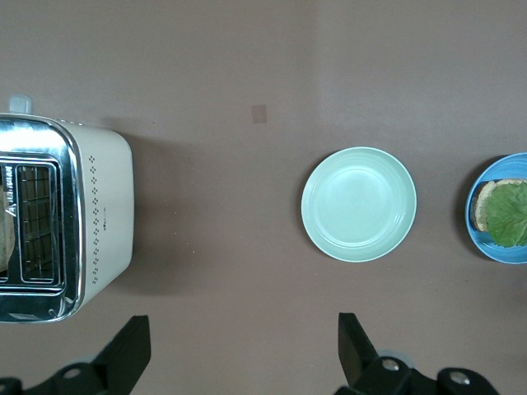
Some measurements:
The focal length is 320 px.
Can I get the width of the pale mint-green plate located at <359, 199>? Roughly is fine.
Looks like 0.20 m.
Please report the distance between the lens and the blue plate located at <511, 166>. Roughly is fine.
0.56 m, roughly.
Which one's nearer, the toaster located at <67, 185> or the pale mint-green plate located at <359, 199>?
The toaster is the nearer one.
